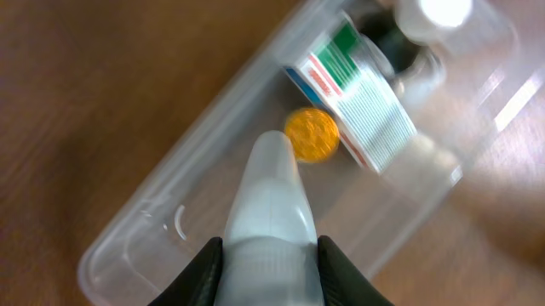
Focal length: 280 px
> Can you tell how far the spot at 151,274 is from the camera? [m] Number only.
0.258
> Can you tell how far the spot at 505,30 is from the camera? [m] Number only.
0.260
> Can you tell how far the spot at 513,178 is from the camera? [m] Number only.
0.263
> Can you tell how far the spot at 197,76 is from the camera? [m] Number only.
0.255
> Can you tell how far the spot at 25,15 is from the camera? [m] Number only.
0.254
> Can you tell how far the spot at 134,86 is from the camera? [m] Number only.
0.255
